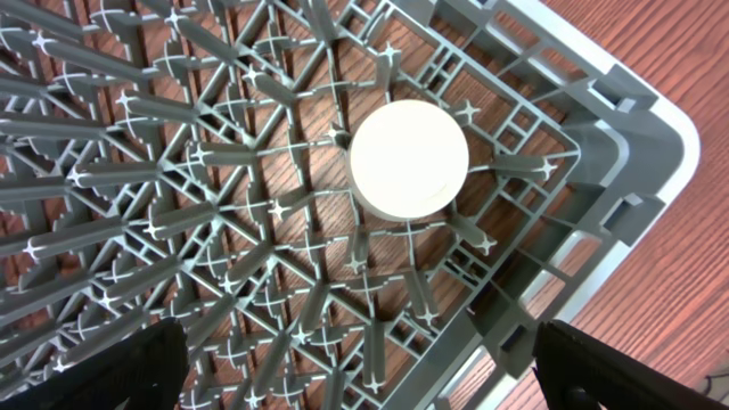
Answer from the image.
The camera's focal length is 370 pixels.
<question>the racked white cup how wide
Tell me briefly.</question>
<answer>Roughly 5.7 centimetres.</answer>
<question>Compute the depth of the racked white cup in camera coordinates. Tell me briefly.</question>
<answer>The camera is 17.4 centimetres from the racked white cup.</answer>
